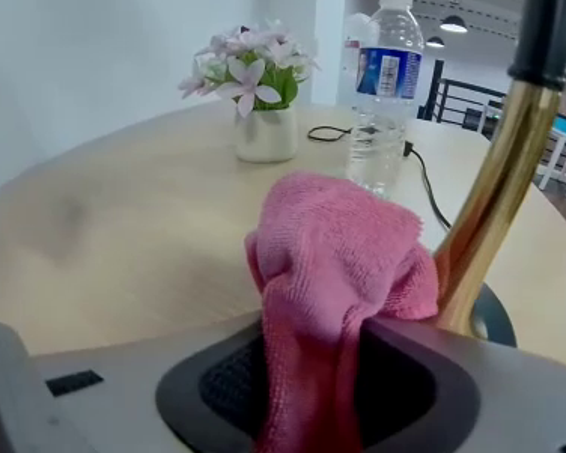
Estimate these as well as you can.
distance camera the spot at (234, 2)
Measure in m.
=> 0.685
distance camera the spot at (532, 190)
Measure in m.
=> 0.259
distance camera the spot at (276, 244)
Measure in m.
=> 0.088
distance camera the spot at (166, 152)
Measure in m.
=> 0.384
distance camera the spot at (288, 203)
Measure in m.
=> 0.091
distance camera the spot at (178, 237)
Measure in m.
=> 0.211
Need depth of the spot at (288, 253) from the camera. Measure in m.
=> 0.083
